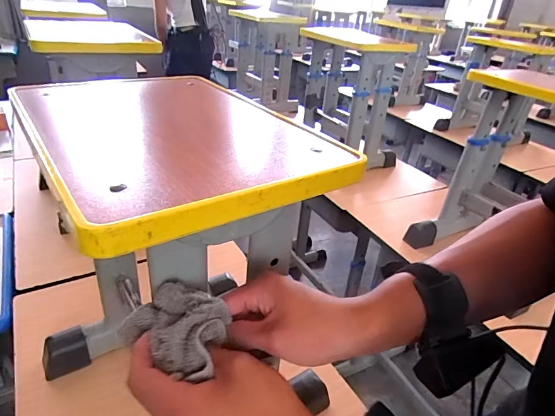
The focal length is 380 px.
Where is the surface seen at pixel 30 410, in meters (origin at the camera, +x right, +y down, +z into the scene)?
(-0.345, 0.283, 0.530)

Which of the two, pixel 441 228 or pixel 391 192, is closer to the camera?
pixel 441 228

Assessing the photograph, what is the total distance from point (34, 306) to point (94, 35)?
0.74 m

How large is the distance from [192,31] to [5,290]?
1.92m

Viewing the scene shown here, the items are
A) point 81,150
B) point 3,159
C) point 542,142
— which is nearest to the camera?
point 81,150

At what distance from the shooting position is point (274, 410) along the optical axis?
0.835 feet

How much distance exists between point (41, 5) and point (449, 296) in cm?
139.8

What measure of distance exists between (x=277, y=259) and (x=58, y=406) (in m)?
0.42

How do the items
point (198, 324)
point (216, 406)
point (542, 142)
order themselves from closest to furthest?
point (216, 406)
point (198, 324)
point (542, 142)

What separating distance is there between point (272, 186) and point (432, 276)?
0.503 feet

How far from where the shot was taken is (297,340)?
0.910ft

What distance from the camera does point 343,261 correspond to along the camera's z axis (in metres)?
1.78

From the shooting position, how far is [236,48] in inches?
105.17

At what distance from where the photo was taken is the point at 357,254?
1.28 meters

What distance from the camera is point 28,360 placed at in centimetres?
60.1

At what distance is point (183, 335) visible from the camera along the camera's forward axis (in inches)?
10.52

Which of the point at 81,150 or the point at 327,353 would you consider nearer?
the point at 327,353

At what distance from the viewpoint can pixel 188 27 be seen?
7.244ft

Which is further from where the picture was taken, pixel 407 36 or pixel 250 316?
pixel 407 36

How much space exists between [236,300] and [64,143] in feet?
1.14

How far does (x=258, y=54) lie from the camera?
5.874 feet

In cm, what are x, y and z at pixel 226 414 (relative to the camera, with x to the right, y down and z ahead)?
(-3.3, 13.4, 24.6)

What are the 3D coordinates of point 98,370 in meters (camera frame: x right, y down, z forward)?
(-0.278, 0.252, 0.588)
